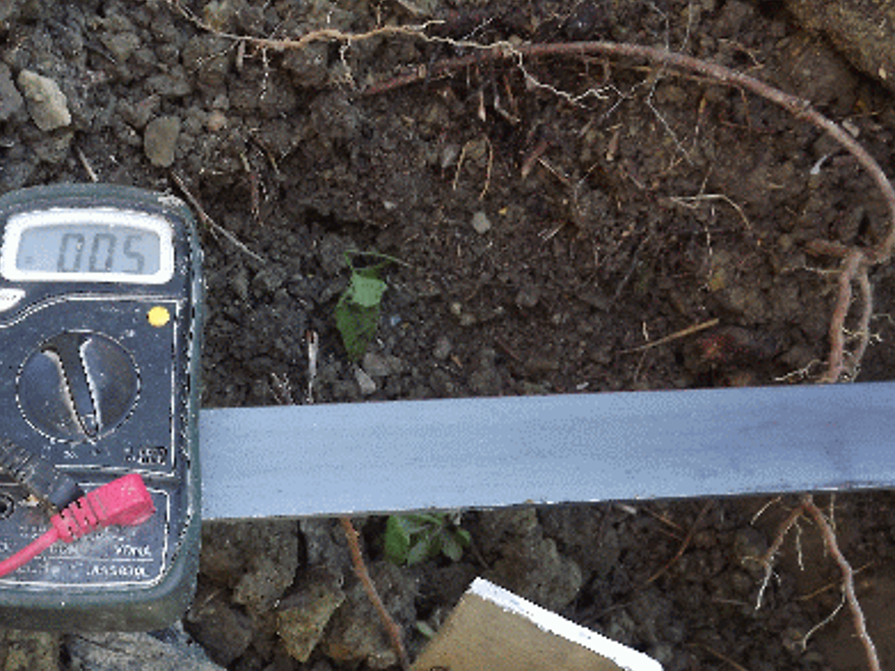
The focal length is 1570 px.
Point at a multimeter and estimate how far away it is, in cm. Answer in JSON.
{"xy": [83, 404], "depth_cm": 49.3}
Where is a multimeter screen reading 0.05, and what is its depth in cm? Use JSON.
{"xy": [88, 248], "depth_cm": 51.8}
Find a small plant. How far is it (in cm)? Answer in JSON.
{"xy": [360, 303], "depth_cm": 65.2}
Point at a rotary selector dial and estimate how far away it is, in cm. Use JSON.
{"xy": [78, 385], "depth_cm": 49.4}
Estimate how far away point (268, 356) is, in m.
0.64
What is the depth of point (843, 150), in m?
0.66
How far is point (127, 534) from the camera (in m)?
0.48
